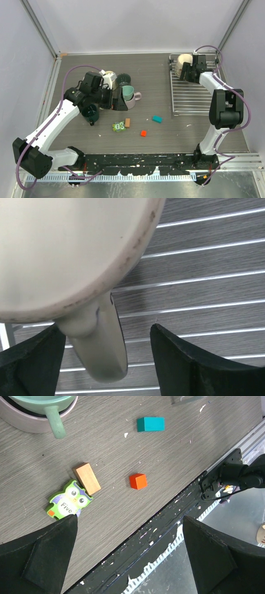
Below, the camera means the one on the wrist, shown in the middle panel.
1. In the photo, does the cup at pixel [35, 247] appear to the left of the hand?
Yes
